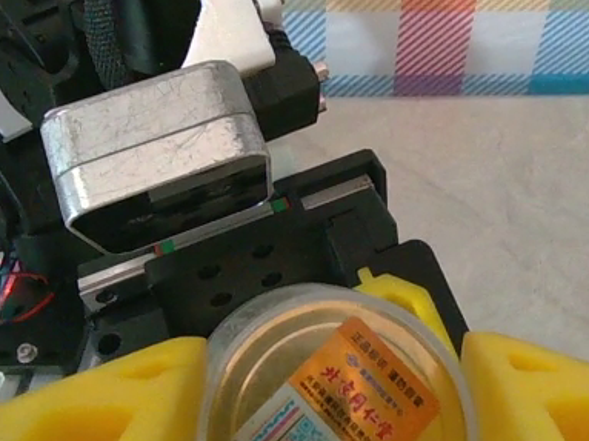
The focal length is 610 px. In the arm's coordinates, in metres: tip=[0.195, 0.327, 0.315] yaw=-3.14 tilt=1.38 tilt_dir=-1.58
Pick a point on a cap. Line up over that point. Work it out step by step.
Cap: pixel (331, 395)
Spot straight below the gripper: (325, 371)
Gap right in the picture ≈ 0.001 m
Gap up in the picture ≈ -0.007 m
Picture right, in the arm's axes = (cos(yaw), sin(yaw)) = (cos(-3.14), sin(-3.14)) = (-1.000, -0.002)
Picture up, in the arm's axes = (-sin(yaw), cos(yaw)) = (0.002, -1.000)
Move = gap right * picture right + gap up * picture up = 0.001 * (-1.000, -0.002) + (-0.007) * (0.002, -1.000) = (-0.001, 0.007) m
Target = tip + move = (0.195, 0.327) + (-0.001, 0.007) = (0.194, 0.334) m
Distance to move = sqrt((-0.001)^2 + 0.007^2) = 0.007 m
Lined up before moving (within 0.02 m)? 0.007 < 0.02, so yes
